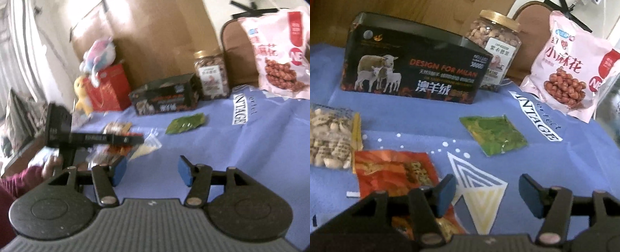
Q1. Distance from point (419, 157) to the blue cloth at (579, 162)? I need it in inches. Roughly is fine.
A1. roughly 10 inches

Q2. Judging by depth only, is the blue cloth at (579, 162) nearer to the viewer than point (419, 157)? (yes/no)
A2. no

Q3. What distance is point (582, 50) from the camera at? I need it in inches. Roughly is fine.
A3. roughly 16 inches

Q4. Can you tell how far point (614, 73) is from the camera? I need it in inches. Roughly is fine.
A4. roughly 16 inches

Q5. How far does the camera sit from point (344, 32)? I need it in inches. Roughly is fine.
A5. roughly 12 inches

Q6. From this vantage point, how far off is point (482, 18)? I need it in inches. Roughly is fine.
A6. roughly 14 inches

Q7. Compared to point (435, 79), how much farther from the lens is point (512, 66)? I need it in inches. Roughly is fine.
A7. roughly 9 inches

